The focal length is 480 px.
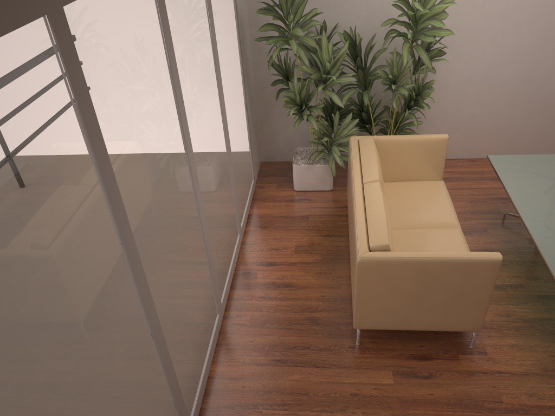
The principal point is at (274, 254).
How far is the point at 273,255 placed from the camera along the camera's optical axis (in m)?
4.30

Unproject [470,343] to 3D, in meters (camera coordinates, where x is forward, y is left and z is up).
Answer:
(3.37, -1.38, -0.63)

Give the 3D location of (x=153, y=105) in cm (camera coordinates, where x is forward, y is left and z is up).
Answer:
(225, 57, 70)

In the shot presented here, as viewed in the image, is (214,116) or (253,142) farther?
(253,142)

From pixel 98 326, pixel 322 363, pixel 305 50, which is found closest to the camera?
pixel 98 326

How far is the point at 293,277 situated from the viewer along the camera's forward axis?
160 inches

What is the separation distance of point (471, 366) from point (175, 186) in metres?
2.26

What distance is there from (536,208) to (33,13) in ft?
11.6

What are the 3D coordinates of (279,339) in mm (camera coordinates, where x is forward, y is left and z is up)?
(3517, -39, -625)

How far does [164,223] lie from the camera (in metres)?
2.41

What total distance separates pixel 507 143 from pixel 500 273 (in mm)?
2127

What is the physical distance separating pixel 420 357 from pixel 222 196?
187 centimetres

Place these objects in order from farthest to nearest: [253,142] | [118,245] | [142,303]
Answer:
[253,142], [142,303], [118,245]

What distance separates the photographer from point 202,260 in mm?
3129

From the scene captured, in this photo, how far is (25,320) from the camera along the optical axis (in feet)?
4.31

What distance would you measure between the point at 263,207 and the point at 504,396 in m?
2.86

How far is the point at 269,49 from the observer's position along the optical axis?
16.3 ft

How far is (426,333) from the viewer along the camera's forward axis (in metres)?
3.47

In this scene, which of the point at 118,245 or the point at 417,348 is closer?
the point at 118,245

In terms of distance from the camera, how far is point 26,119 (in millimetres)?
1313

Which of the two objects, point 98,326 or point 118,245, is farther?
point 118,245

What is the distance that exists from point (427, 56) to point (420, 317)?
2292 mm

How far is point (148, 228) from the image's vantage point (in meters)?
2.20
